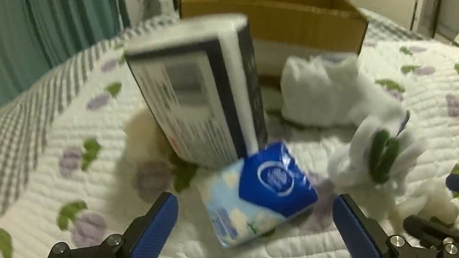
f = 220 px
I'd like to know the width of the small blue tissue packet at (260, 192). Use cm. 6.9 cm
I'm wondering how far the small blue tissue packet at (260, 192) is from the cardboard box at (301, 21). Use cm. 17.1 cm
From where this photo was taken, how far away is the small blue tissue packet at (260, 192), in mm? 137 mm
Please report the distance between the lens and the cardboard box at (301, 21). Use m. 0.196 m
